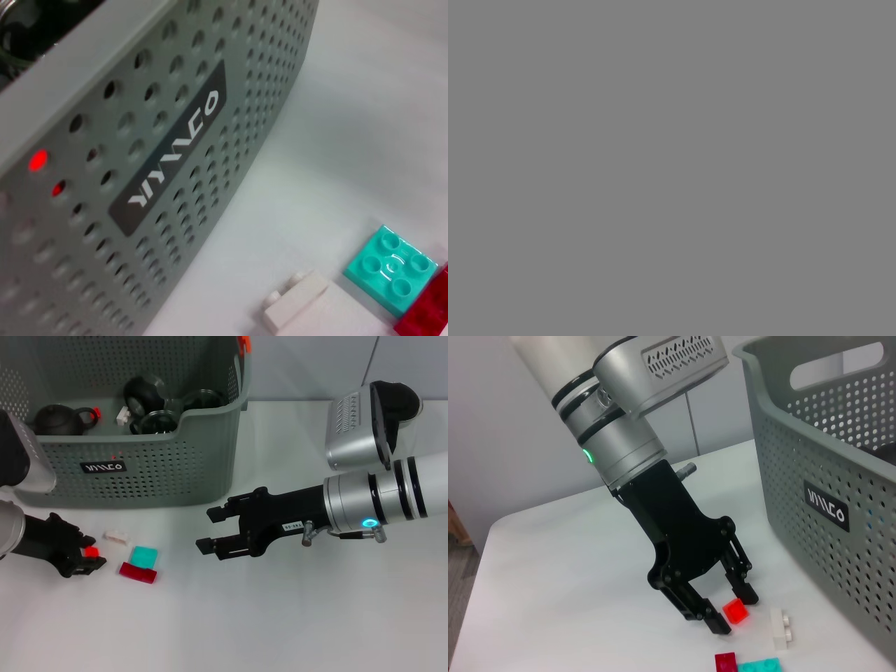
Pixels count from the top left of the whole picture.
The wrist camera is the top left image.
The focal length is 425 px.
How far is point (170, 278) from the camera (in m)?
0.179
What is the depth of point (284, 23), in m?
0.175
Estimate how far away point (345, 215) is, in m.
0.226
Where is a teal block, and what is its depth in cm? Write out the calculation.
Position in the image: (390, 267)
Edges: (370, 295), (411, 246)
Size in pixels = √((411 - 370)² + (295 - 246)²) = 64 px
Real size ≈ 3.1 cm
Depth = focal length × real size / size in pixels = 425 × 3.1 / 64 = 20.6 cm
